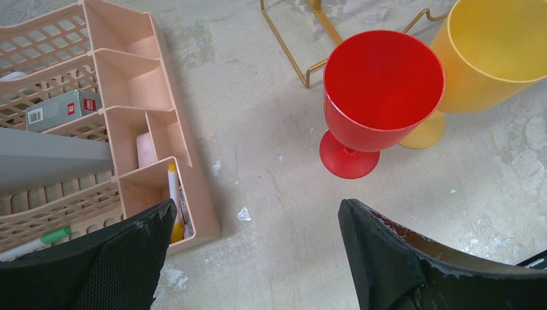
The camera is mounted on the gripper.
1. If this photo were flipped horizontally, would the red goblet at (380, 97) appear on the left or right side of the gripper?
left
2. Seen from the wrist camera, should the robot steer its gripper left or right to retreat from the yellow goblet at (497, 58)?
left
3. If the left and right halves of the photo were swapped, would the red goblet at (380, 97) end up in the left half?
yes
4. From the camera's view, which side of the yellow goblet at (497, 58), right or left, is nearer to the gripper?
left
